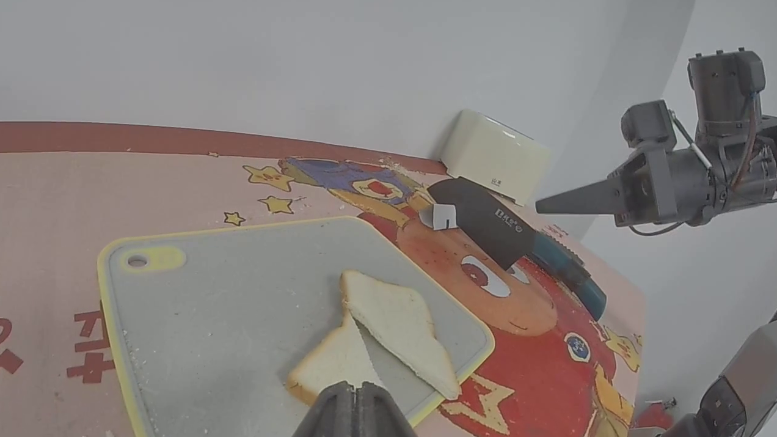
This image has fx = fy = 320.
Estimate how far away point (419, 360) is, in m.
0.20
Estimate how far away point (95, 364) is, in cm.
12.7
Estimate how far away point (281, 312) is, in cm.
20.5
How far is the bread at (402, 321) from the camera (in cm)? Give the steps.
True size ≈ 10.4 cm
Endpoints: (349, 270), (454, 371)
Apparent size = √((454 - 349)² + (371 - 270)²) = 146 px
Distance from the camera = focal length × true size / apparent size = 320 × 10.4 / 146 = 22.8 cm
